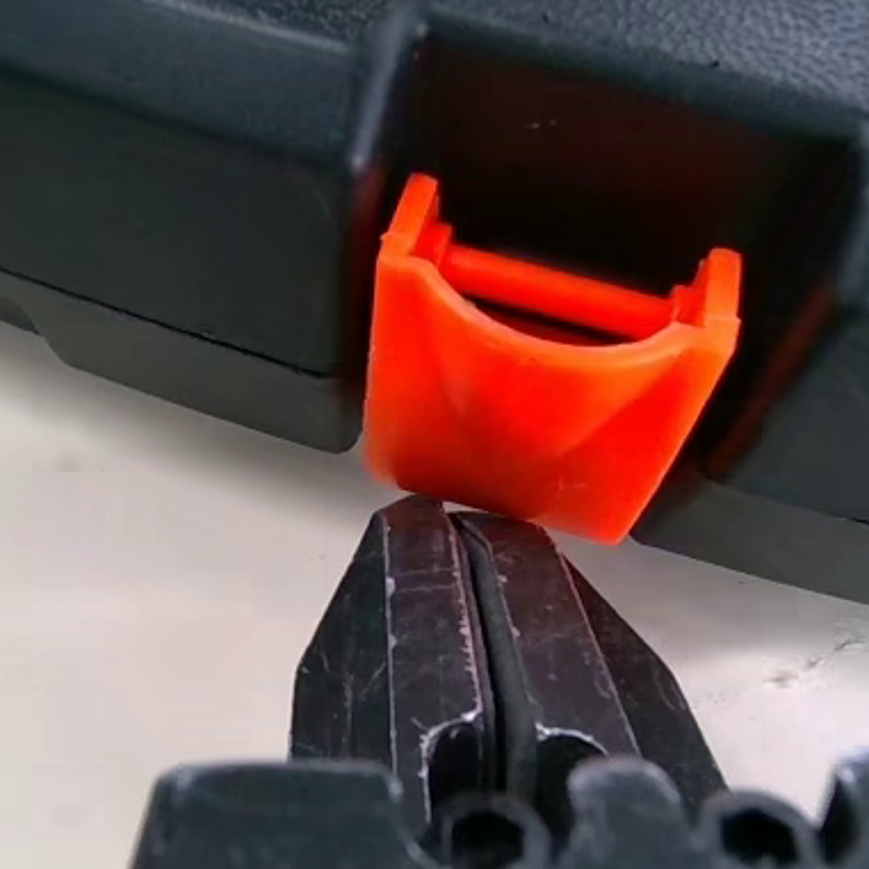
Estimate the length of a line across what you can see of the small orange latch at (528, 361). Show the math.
Physical size ≈ 2.6 cm
Opposite edges: (372, 323), (706, 406)
Size in the image = √((706 - 372)² + (406 - 323)²) = 344 px
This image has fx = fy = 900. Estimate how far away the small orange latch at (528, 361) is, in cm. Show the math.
Distance = focal length · physical size / size in the image = 900 · 2.6 / 344 = 6.8 cm
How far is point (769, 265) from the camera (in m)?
0.07
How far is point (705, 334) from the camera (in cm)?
6.3
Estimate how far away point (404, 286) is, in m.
0.07
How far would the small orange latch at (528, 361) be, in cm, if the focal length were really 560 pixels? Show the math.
Distance = focal length · physical size / size in the image = 560 · 2.6 / 344 = 4.2 cm
